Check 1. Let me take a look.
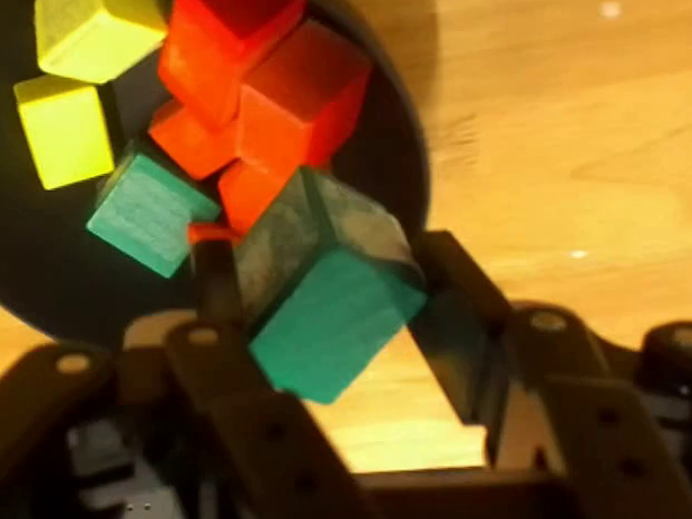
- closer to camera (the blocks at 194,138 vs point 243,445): point 243,445
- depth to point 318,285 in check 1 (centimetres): 14.6
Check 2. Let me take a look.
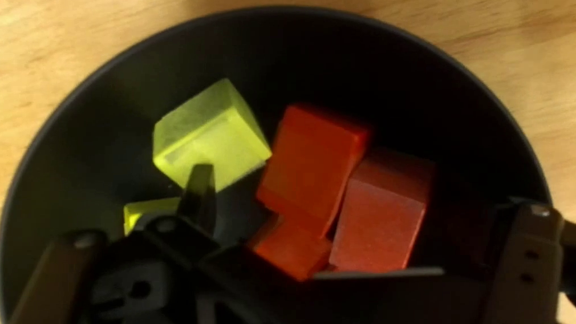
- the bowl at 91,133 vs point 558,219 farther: bowl at 91,133
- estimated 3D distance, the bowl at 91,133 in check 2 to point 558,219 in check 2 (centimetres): 14.5
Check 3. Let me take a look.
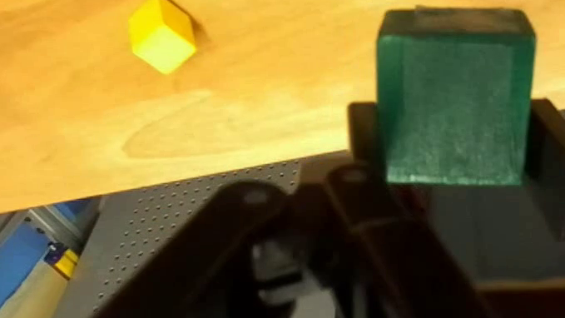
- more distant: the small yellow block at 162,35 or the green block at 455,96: small yellow block
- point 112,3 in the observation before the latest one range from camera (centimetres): 17.0
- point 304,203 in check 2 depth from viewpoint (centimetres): 16.2
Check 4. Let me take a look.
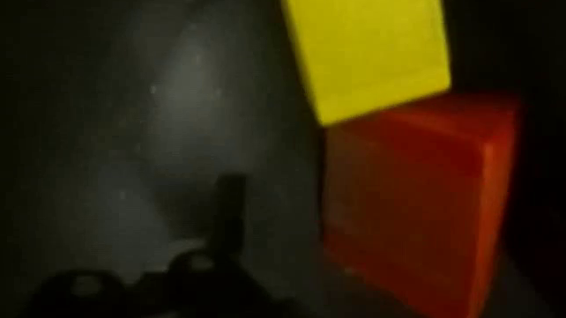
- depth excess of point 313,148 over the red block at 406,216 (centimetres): 2.4
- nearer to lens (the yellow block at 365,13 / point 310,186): yellow block at 365,13
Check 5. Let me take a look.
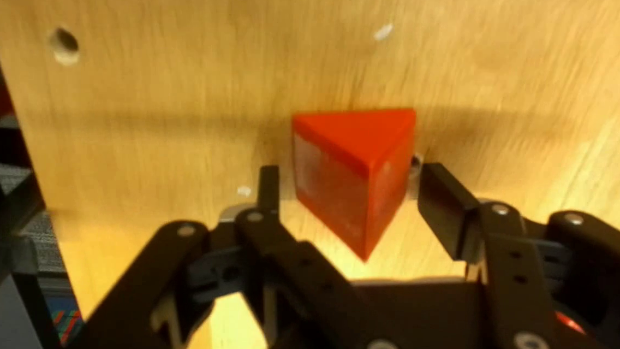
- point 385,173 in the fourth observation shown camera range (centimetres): 15.5
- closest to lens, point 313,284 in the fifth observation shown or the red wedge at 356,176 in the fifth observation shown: point 313,284 in the fifth observation shown
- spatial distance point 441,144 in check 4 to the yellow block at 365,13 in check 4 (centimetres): 3.3
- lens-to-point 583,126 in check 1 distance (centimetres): 29.8
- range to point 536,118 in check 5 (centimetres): 14.7
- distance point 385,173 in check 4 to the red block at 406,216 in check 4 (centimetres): 1.1
